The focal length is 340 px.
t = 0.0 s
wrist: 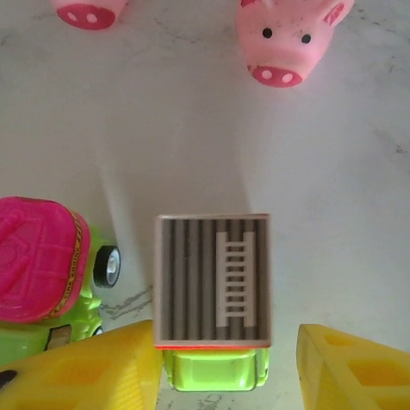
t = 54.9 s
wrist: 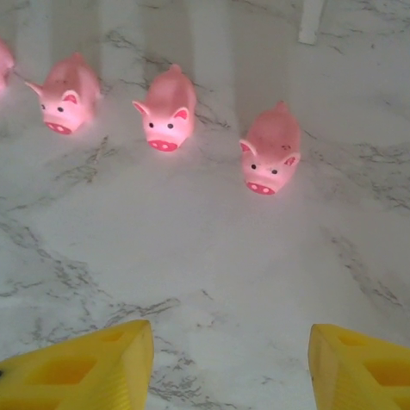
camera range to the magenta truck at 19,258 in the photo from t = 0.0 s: 7.5 centimetres
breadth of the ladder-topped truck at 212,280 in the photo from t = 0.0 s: 2.5 centimetres
